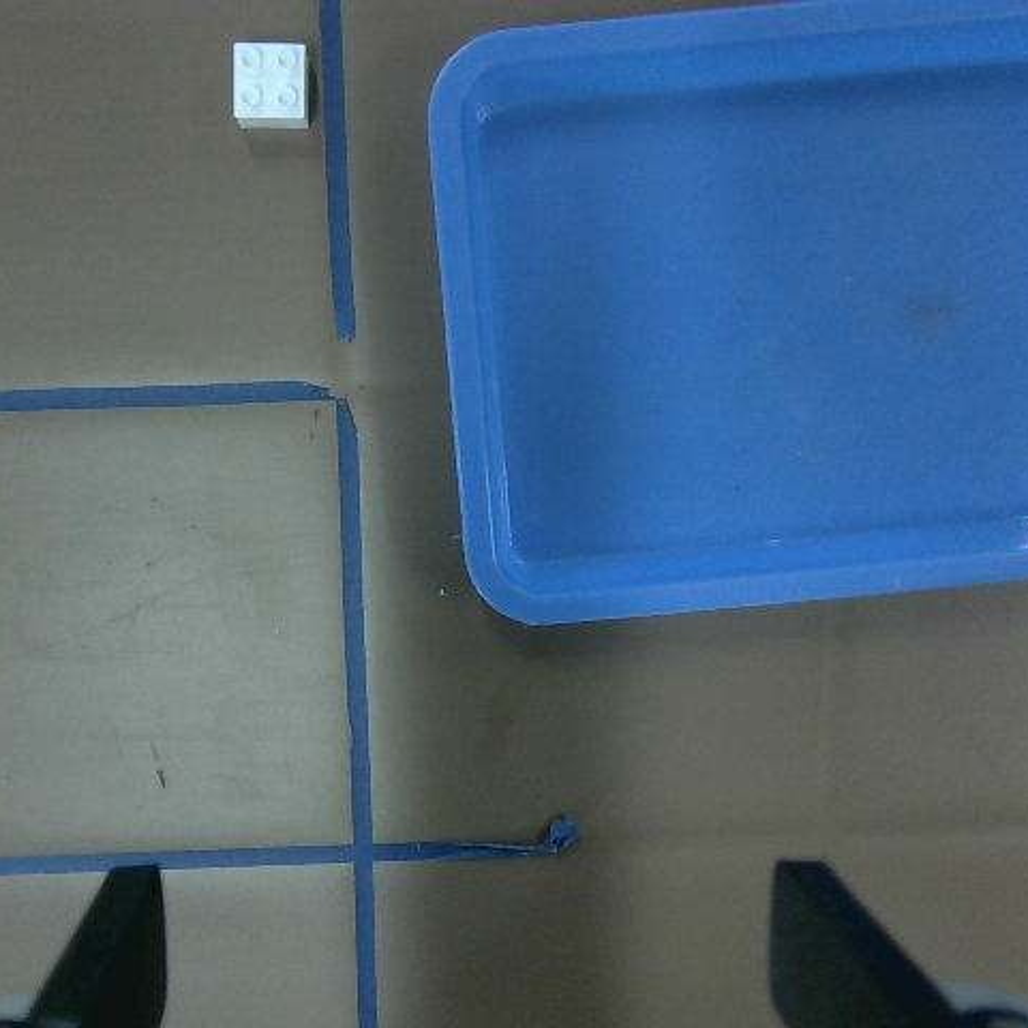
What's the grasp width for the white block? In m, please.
0.033 metres

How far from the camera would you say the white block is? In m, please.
0.444 metres

